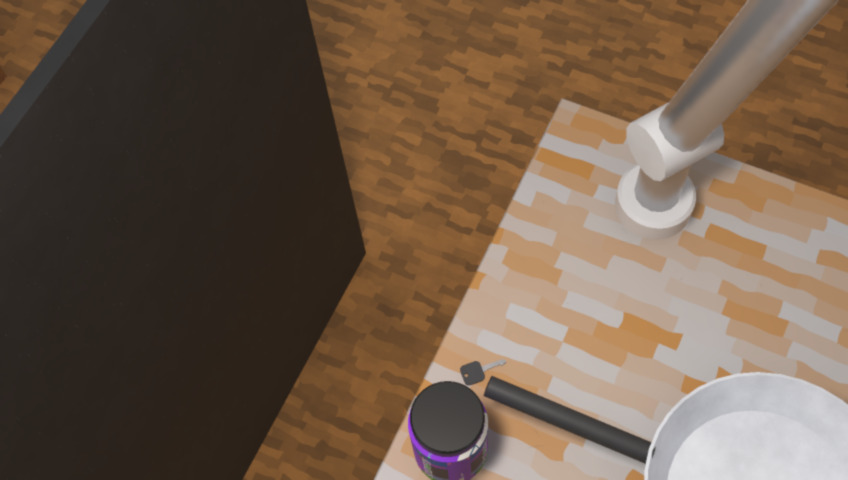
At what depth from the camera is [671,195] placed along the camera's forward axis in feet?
3.562

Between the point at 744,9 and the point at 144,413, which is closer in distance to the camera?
the point at 744,9

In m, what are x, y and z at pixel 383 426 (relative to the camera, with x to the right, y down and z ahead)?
(-0.072, 0.332, 1.835)

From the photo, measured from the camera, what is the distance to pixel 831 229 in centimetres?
113.5

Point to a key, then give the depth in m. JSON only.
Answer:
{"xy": [477, 371], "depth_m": 1.080}

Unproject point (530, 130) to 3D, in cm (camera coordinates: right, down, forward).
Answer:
(21.6, -22.3, 209.3)

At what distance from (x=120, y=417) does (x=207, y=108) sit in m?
0.401

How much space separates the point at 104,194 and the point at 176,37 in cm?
17.8

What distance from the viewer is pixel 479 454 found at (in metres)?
0.973

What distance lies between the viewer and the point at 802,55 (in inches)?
84.22

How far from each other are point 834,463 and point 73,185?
31.20 inches

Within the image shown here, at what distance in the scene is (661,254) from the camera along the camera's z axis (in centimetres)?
113.2

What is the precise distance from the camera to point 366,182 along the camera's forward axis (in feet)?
6.756

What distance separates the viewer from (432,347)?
189.7 centimetres

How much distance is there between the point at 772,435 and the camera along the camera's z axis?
3.390 ft

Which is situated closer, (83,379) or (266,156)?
(83,379)

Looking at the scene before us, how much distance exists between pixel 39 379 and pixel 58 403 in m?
0.064

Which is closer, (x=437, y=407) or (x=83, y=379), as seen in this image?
(x=437, y=407)
